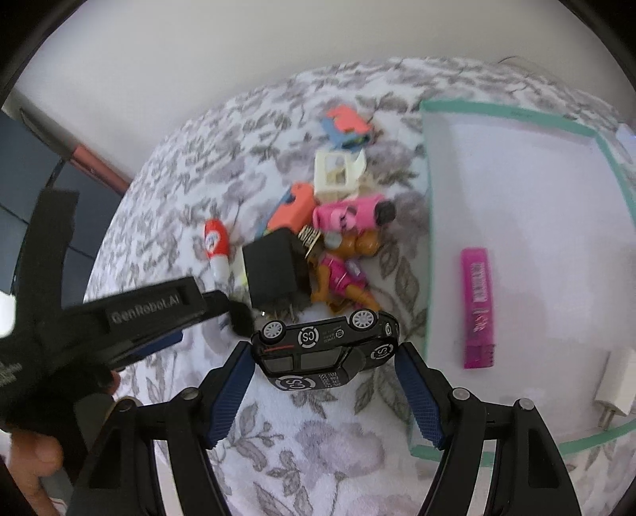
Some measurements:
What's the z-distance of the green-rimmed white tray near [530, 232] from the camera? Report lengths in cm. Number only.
13.5
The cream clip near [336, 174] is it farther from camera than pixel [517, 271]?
yes
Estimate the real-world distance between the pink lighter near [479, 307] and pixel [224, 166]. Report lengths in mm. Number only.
350
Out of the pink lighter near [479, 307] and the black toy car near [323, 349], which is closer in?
black toy car
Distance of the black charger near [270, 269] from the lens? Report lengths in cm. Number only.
16.1
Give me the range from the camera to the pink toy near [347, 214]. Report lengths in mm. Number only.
145
